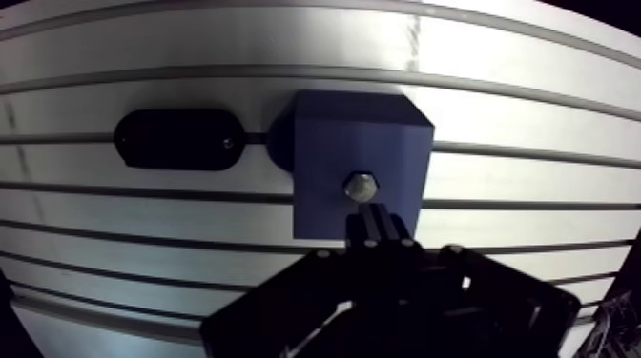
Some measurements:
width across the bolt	18 mm
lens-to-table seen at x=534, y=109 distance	245 mm
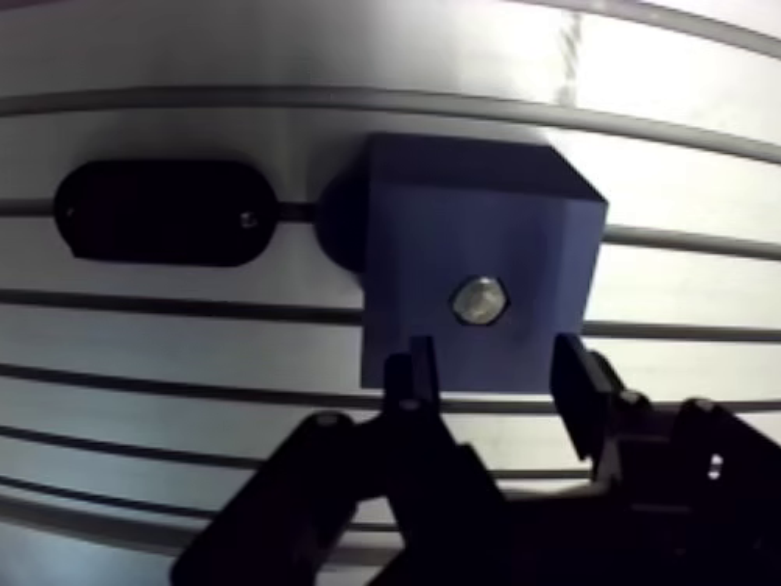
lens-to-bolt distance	191 mm
